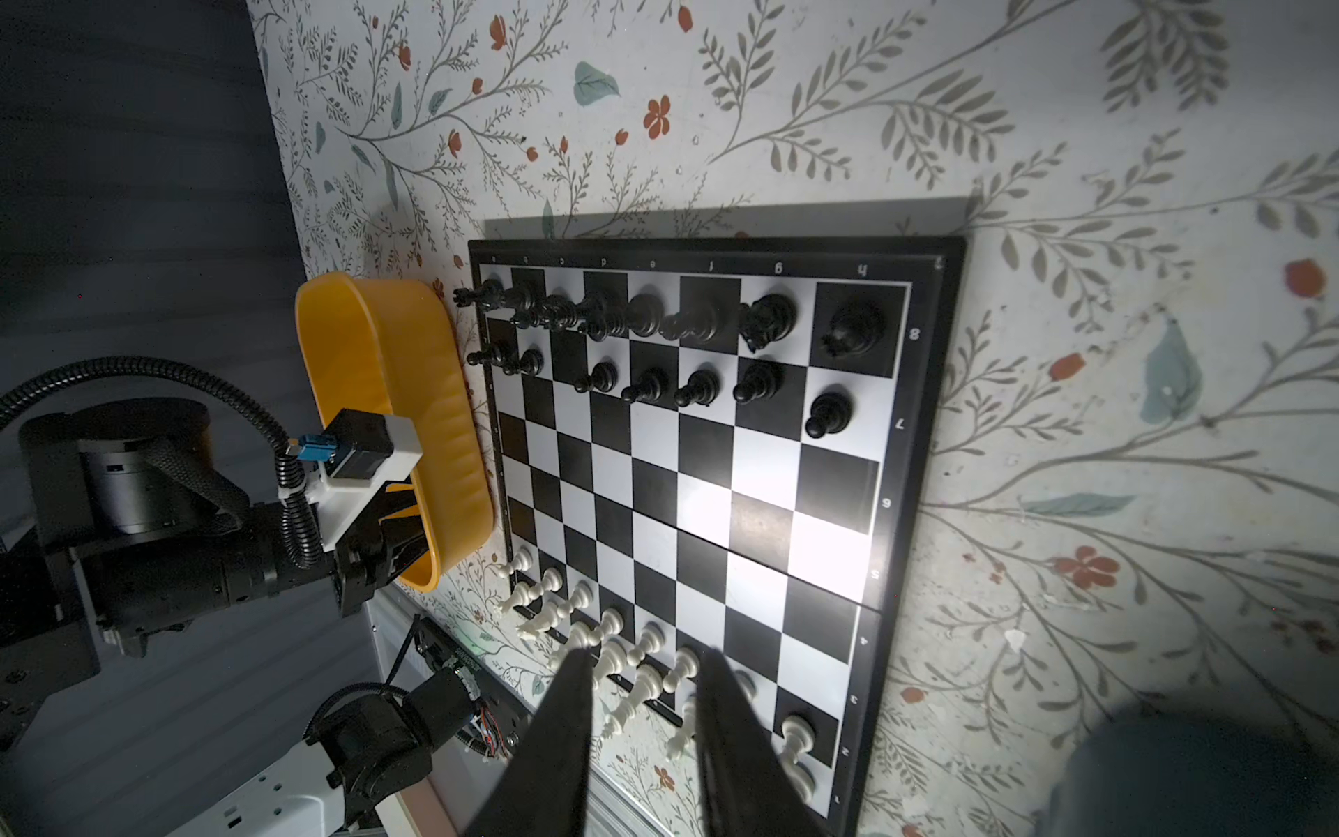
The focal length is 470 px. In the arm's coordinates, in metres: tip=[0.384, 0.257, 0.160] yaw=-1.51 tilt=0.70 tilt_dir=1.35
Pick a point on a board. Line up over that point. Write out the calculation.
Board: at (727, 527)
Where the gripper would land: (841, 462)
Error right in the picture ≈ -0.052 m
Error up in the picture ≈ -0.047 m
Picture right, in the arm's axes = (cos(yaw), sin(yaw)) = (cos(-1.51), sin(-1.51)) = (0.061, -0.998)
Picture up, in the arm's axes = (-sin(yaw), cos(yaw)) = (0.998, 0.061)
Move = error right * picture right + error up * picture up = -0.052 * (0.061, -0.998) + (-0.047) * (0.998, 0.061) = (-0.050, 0.049) m
Target = tip + move = (0.384, 0.257) + (-0.050, 0.049) = (0.334, 0.306) m
Length of the move = sqrt((-0.050)^2 + 0.049^2) = 0.070 m
Lined up before the move (within 0.02 m)? 0.070 >= 0.02, so no
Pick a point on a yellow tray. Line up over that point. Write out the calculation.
Yellow tray: at (374, 326)
Where the gripper would land: (841, 462)
Error right in the picture ≈ -0.296 m
Error up in the picture ≈ 0.035 m
Picture right, in the arm's axes = (cos(yaw), sin(yaw)) = (cos(-1.51), sin(-1.51)) = (0.061, -0.998)
Picture up, in the arm's axes = (-sin(yaw), cos(yaw)) = (0.998, 0.061)
Move = error right * picture right + error up * picture up = -0.296 * (0.061, -0.998) + 0.035 * (0.998, 0.061) = (0.017, 0.298) m
Target = tip + move = (0.384, 0.257) + (0.017, 0.298) = (0.401, 0.555) m
Length of the move = sqrt(0.017^2 + 0.298^2) = 0.298 m
Lined up before the move (within 0.02 m)? 0.298 >= 0.02, so no
